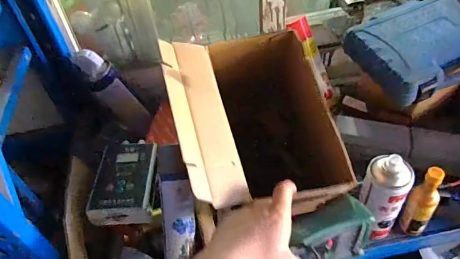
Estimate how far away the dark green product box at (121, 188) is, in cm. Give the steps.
Endpoints: (124, 141), (124, 225)
Physical size ≈ 14.0 cm
Apparent size = 225 − 141 = 84 px
Focal length ≈ 360 px
Depth = focal length × physical size ÷ apparent size = 360 × 14.0 ÷ 84 = 60.0 cm
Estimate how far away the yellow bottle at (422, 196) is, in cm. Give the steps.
Endpoints: (441, 168), (405, 233)
Physical size ≈ 12.3 cm
Apparent size = √((441 − 405)² + (233 − 168)²) = 74 px
Depth = focal length × physical size ÷ apparent size = 360 × 12.3 ÷ 74 = 59.8 cm
